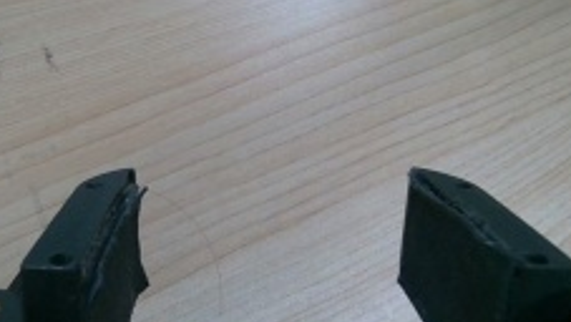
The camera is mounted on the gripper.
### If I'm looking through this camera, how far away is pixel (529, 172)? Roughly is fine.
approximately 8 inches

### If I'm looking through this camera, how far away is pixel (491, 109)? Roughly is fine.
approximately 8 inches

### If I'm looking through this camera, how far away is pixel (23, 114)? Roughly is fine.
approximately 8 inches

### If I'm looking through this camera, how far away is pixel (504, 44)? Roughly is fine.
approximately 9 inches

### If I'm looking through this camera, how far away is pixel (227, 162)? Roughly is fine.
approximately 8 inches

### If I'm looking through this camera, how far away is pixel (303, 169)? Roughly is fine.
approximately 8 inches

